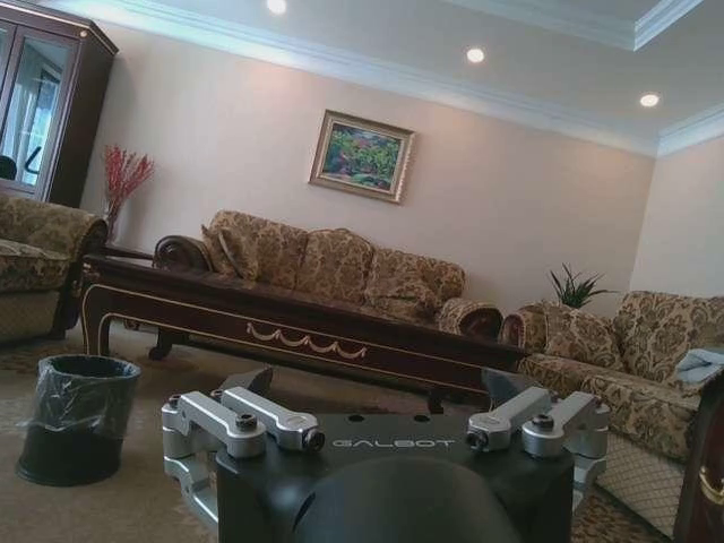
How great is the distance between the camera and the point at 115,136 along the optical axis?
11.916ft

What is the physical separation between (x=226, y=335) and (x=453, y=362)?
85.9 cm

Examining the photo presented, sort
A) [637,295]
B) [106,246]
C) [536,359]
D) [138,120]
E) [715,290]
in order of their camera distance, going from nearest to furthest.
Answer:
[536,359] < [637,295] < [106,246] < [715,290] < [138,120]

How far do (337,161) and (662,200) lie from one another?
279.8 centimetres

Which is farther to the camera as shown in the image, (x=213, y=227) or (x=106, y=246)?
(x=213, y=227)

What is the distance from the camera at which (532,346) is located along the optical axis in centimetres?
251.2

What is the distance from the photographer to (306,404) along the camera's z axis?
2113 millimetres

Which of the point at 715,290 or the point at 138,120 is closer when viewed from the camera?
the point at 715,290

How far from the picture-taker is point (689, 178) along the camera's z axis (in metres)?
3.528

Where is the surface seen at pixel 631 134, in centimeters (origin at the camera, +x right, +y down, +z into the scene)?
(246.6, -125.7, 393.0)

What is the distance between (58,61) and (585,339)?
404.3 centimetres

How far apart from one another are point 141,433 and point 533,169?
3619 millimetres

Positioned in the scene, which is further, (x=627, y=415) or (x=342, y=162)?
(x=342, y=162)

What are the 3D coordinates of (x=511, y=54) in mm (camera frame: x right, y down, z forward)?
(1154, -1632, 3267)

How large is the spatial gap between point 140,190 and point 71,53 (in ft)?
3.479

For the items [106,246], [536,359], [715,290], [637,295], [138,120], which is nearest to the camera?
[536,359]

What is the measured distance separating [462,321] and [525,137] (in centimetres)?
199.9

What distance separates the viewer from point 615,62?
3.096 meters

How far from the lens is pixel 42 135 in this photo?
326.2 cm

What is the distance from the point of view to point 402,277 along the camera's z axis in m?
3.348

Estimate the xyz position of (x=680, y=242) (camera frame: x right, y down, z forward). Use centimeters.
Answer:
(255.5, -24.8, 345.8)

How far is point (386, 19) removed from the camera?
319.4 centimetres

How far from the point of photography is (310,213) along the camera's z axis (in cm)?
373.9
